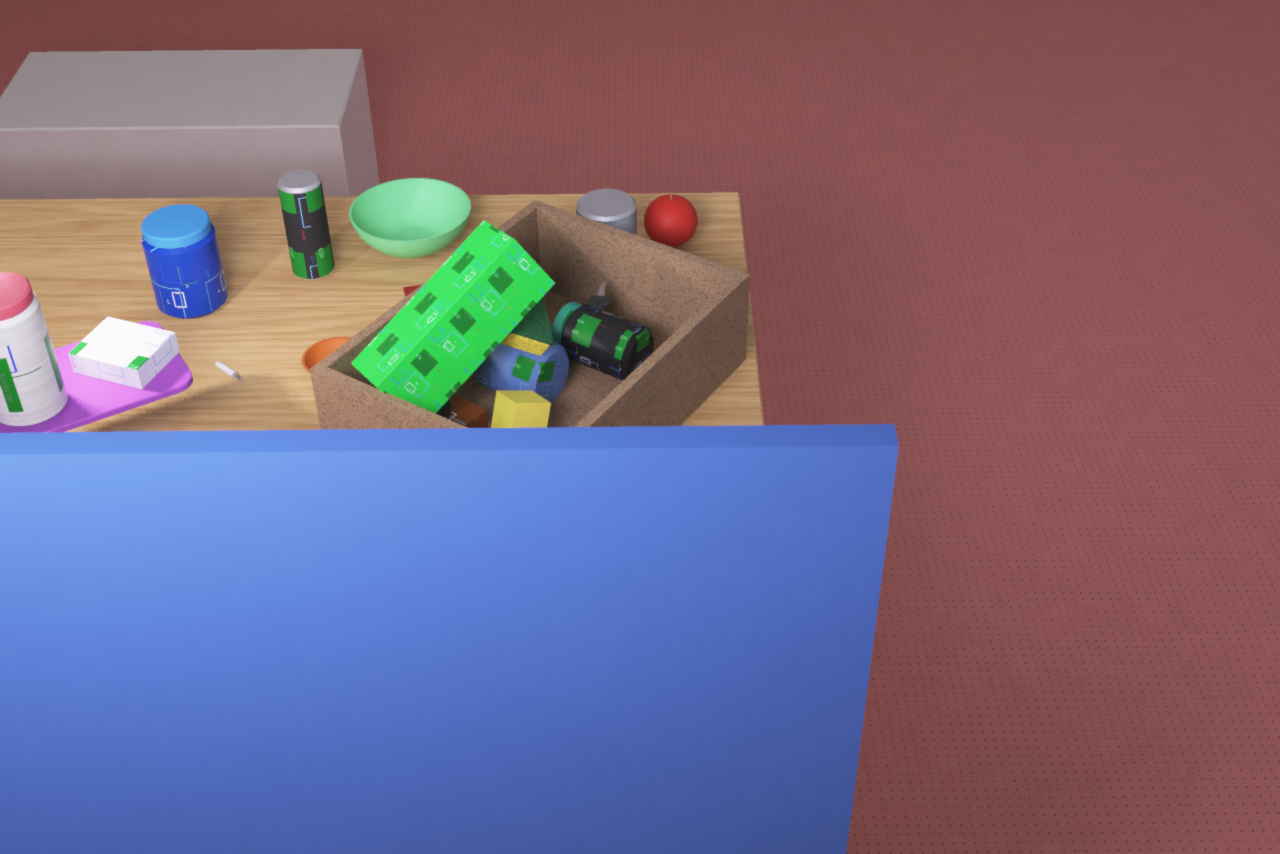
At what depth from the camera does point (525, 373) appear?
171.5cm

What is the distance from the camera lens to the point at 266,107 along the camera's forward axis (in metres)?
3.062

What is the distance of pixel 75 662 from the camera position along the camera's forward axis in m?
1.019

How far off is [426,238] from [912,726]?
1.030m

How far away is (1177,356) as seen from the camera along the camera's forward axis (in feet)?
9.939

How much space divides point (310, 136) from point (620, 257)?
4.512 feet

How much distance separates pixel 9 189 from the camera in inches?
121.53

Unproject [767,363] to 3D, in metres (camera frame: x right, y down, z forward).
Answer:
(0.247, -0.123, 3.021)

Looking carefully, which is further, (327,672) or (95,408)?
(95,408)

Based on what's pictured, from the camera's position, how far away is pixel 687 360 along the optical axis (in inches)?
66.80

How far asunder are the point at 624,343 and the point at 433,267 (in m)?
0.361

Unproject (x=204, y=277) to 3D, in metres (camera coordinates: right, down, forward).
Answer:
(-0.525, -0.180, 1.879)

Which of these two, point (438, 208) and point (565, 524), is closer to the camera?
point (565, 524)

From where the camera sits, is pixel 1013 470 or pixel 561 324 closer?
pixel 561 324

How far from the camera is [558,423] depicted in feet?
5.714

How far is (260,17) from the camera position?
423.8 centimetres

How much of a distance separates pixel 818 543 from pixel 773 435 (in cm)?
8.4

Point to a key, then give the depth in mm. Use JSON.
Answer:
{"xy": [599, 299], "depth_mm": 1812}
